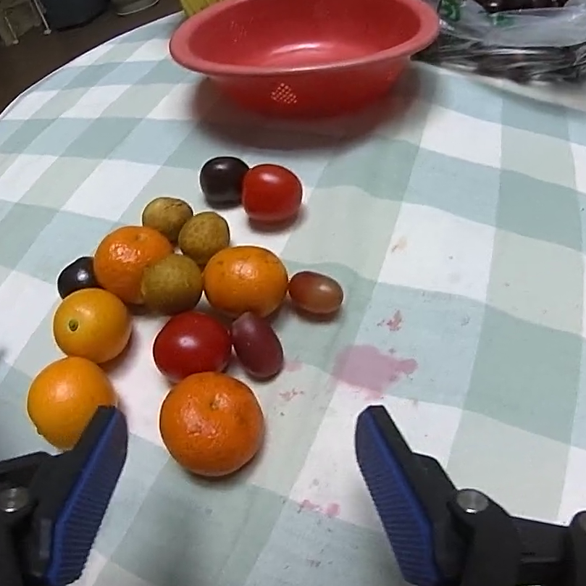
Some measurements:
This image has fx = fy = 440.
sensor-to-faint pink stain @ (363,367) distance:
180mm
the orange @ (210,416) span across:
38mm
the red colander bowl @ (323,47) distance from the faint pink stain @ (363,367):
299mm
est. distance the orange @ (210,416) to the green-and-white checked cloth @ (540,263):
177mm
